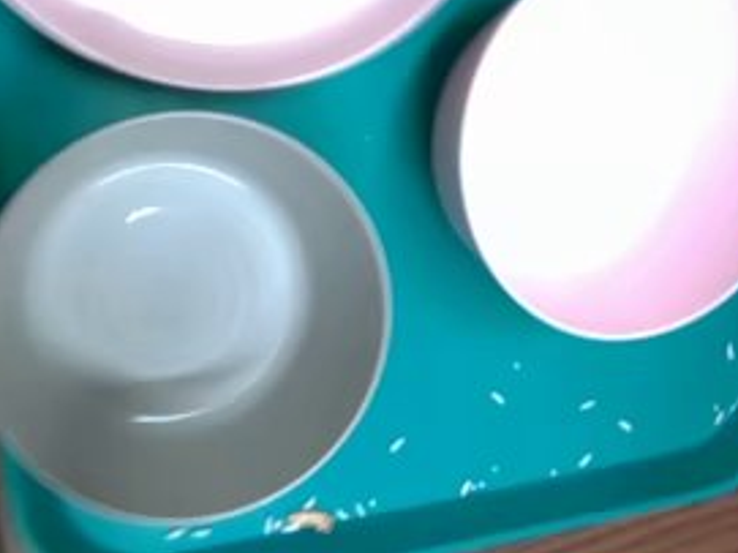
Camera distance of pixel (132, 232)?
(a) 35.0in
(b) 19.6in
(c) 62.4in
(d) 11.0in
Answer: d
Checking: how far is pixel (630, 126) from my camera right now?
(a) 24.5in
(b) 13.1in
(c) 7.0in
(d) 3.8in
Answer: b
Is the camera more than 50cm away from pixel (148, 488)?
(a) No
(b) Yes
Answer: a
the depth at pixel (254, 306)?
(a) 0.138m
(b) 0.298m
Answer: b
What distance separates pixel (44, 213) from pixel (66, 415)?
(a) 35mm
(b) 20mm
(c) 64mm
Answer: c
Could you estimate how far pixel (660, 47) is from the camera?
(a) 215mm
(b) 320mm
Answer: b
